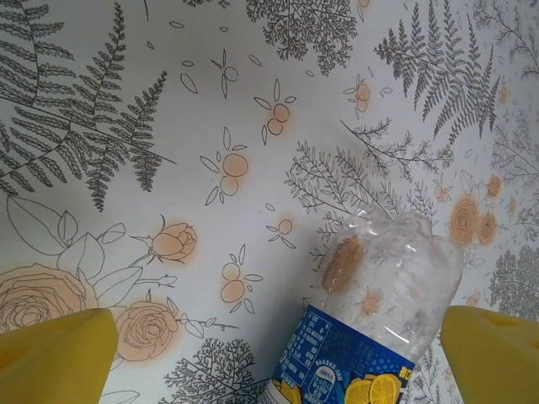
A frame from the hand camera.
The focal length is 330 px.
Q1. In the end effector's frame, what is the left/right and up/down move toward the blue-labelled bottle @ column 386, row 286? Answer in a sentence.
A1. It's 49 mm to the right and 27 mm down in the gripper's frame.

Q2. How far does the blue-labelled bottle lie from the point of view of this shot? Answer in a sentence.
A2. In camera coordinates, the blue-labelled bottle has a depth of 148 mm.

